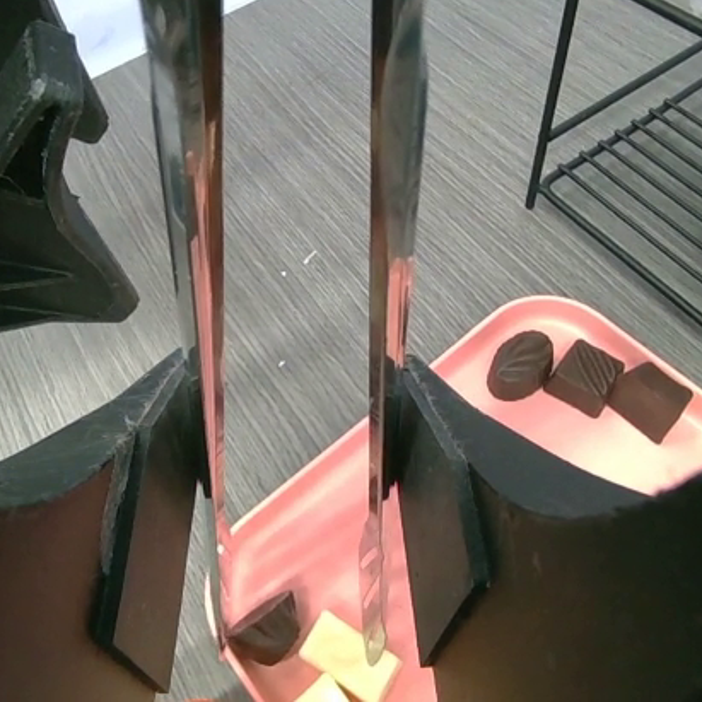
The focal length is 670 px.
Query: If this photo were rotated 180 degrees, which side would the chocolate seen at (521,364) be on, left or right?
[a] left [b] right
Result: [a]
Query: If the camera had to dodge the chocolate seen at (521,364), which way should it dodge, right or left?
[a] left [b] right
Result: [a]
